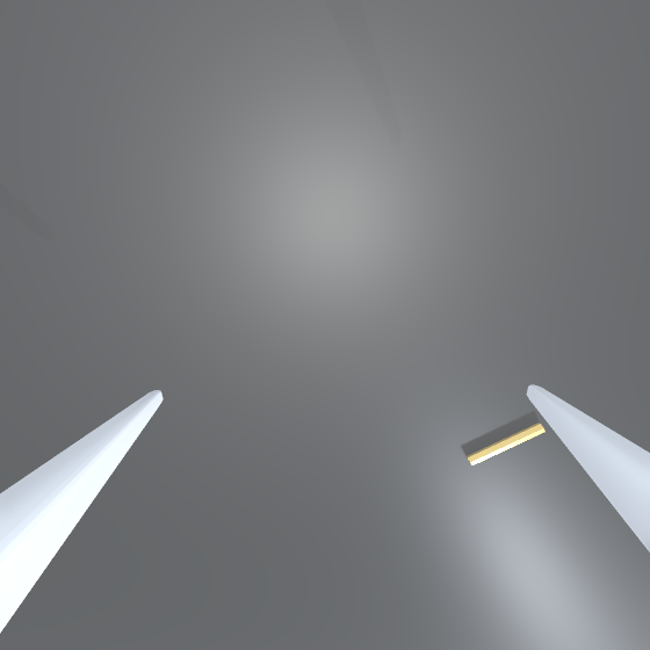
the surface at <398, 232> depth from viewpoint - 11cm
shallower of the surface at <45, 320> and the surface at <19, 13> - the surface at <19, 13>
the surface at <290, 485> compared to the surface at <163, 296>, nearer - the surface at <163, 296>
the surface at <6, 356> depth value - 12cm
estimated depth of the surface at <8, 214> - 10cm
